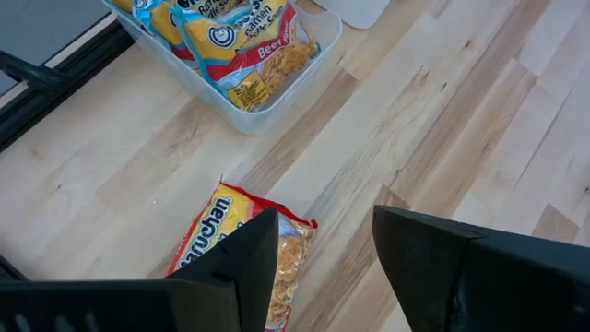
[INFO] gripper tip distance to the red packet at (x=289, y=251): 17 centimetres
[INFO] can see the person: No
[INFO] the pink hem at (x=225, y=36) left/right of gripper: No pink hem in view
